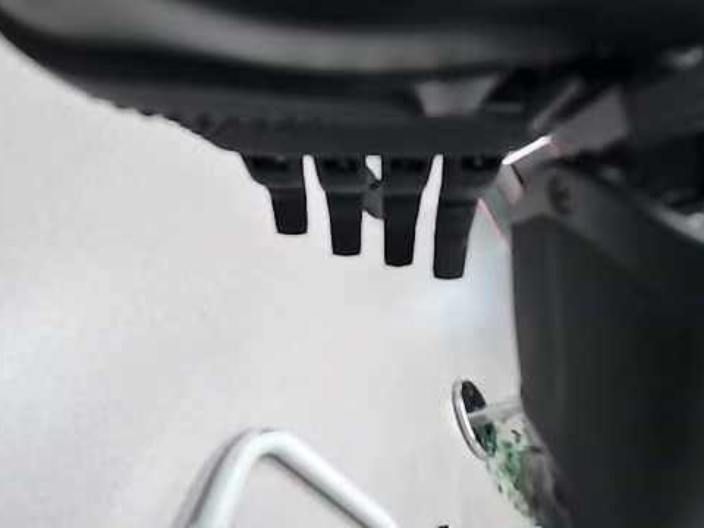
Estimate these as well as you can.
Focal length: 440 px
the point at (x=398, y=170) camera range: 15.5 centimeters
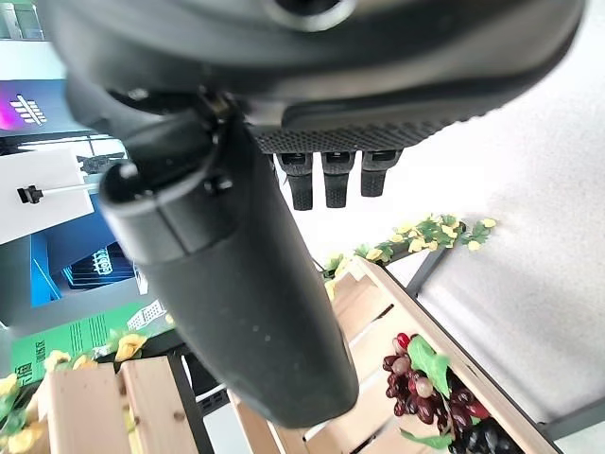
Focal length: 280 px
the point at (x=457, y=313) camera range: 80.4 centimeters
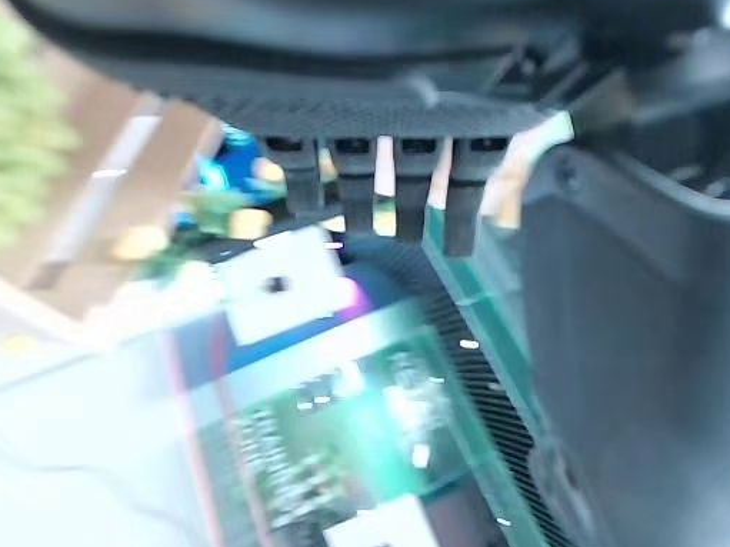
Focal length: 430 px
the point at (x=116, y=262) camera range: 34.1 centimeters
